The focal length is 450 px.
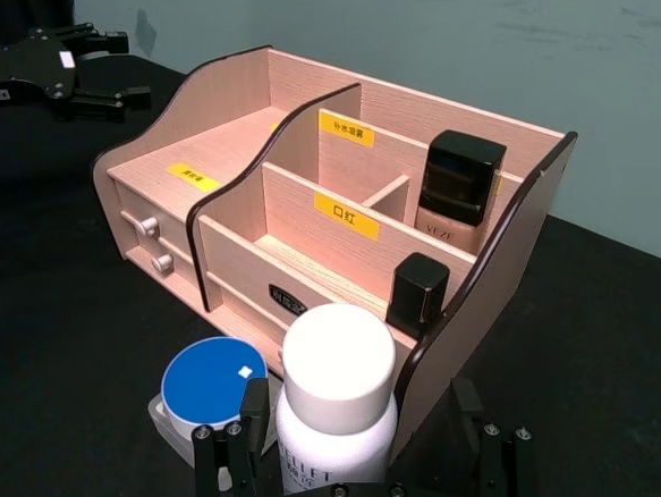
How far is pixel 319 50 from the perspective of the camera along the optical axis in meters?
0.553

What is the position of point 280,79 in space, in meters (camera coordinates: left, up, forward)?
(0.046, 0.155, 0.411)

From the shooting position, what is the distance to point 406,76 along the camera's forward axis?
19.41 inches

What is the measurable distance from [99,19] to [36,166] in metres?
0.506

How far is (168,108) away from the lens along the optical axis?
0.354m

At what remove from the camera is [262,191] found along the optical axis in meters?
0.315

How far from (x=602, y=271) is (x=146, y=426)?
0.371 meters

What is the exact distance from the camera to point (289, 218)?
0.311 meters

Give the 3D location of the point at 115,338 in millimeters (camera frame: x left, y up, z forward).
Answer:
(151, -63, 314)

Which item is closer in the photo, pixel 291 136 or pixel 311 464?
pixel 311 464

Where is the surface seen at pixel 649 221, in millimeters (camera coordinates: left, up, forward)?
(-295, 25, 404)

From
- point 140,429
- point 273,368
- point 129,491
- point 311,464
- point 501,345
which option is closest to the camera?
point 311,464

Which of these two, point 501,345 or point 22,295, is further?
point 22,295

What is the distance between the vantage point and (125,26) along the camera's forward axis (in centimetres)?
80.7

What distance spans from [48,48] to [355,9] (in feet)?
1.002

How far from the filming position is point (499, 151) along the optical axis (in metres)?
0.235

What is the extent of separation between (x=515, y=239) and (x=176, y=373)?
199mm

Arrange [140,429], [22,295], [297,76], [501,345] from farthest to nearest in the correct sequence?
1. [297,76]
2. [22,295]
3. [501,345]
4. [140,429]

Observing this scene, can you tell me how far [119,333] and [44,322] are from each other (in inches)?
2.26

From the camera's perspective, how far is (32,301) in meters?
0.341

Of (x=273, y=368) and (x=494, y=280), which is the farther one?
(x=273, y=368)

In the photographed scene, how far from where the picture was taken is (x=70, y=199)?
0.449m

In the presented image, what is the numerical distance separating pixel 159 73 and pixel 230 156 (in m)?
0.501
